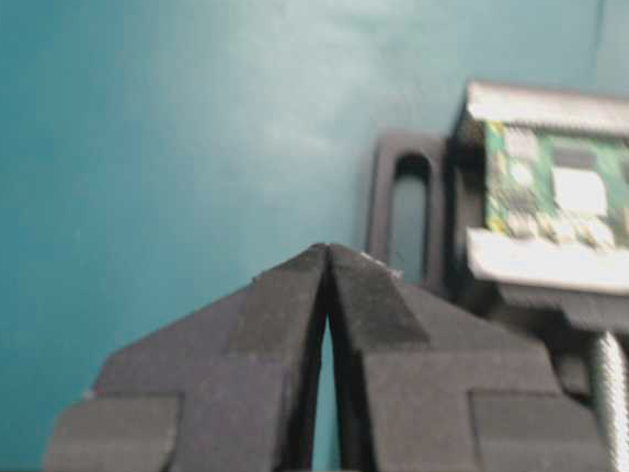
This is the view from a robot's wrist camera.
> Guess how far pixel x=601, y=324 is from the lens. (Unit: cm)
24.1 centimeters.
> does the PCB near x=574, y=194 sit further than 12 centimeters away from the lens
Yes.
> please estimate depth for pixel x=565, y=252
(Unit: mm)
248 millimeters.
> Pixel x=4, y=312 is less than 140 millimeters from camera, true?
No.
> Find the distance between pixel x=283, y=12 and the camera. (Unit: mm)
392 millimeters.
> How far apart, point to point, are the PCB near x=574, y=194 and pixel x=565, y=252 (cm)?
2.6 centimeters.
